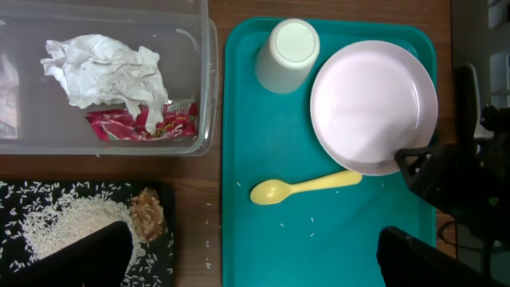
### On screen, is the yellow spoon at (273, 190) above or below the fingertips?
above

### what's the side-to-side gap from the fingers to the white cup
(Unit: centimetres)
right 3.8 cm

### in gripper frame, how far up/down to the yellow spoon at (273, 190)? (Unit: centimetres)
down 13.8 cm

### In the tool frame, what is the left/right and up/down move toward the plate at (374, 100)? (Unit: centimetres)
right 17.3 cm and down 3.5 cm

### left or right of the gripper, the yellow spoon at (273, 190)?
right

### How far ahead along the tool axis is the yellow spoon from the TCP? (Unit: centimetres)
about 21.6 cm

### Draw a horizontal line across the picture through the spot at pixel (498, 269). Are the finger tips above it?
yes

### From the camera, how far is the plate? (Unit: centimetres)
about 37.5 cm

